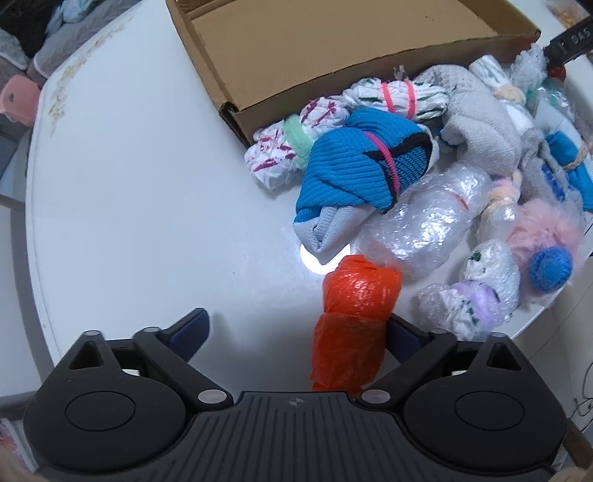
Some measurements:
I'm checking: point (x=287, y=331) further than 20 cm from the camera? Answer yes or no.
no
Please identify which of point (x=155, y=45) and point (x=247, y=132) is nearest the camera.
point (x=247, y=132)
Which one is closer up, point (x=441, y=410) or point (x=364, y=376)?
point (x=441, y=410)
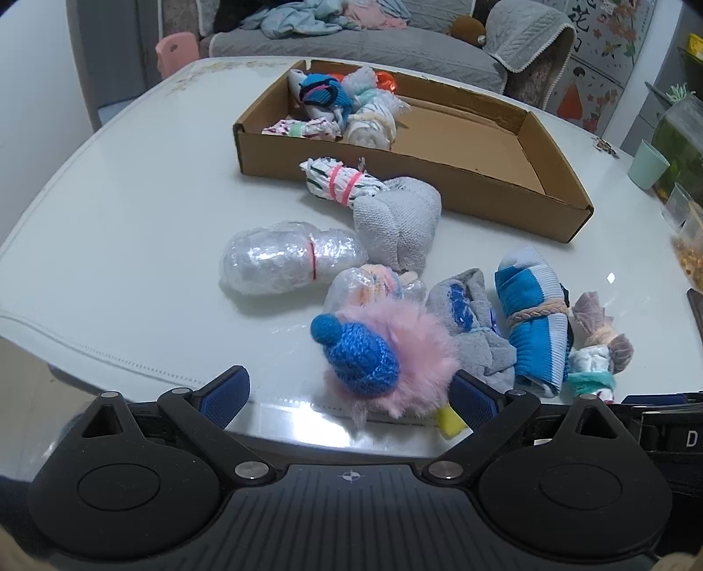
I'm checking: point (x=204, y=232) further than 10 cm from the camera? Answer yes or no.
yes
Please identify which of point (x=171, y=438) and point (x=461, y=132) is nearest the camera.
point (x=171, y=438)
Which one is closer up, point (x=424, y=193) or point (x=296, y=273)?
point (x=296, y=273)
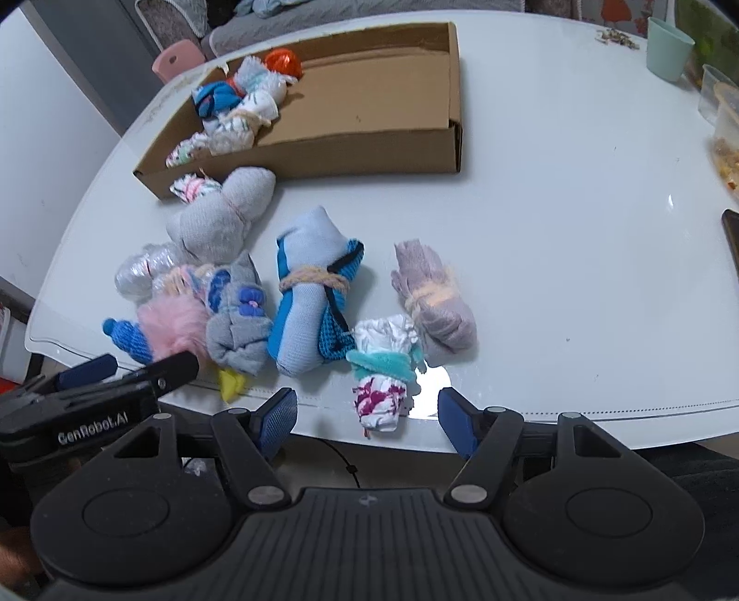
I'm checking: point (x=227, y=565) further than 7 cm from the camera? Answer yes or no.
no
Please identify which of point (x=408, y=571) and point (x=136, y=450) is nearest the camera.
point (x=408, y=571)
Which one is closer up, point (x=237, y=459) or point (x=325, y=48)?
point (x=237, y=459)
